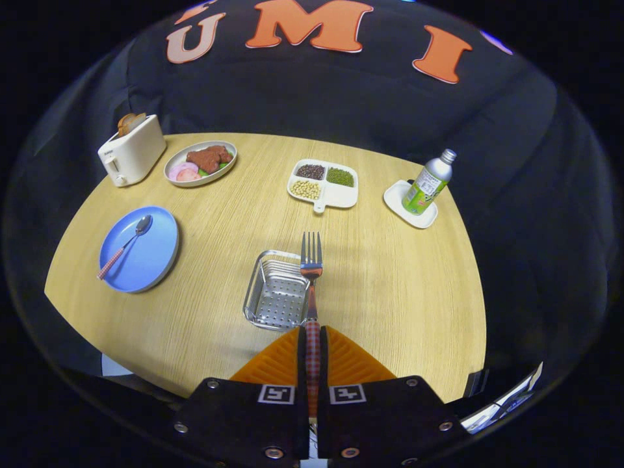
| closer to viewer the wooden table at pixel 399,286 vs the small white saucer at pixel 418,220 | the wooden table |
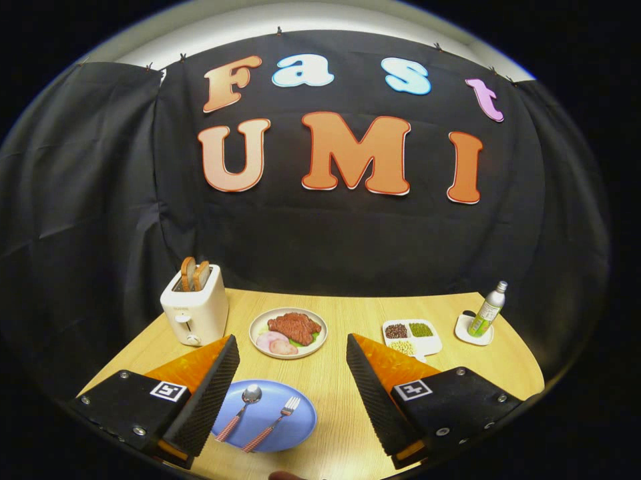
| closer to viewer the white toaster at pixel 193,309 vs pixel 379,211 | the white toaster at pixel 193,309 |
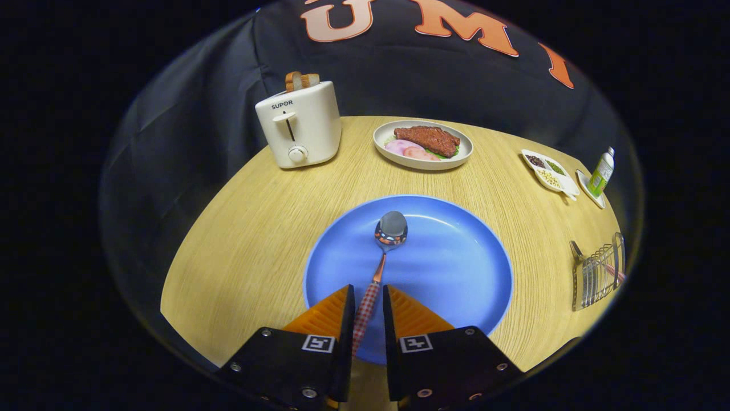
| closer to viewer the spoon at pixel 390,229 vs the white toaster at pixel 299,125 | the spoon |
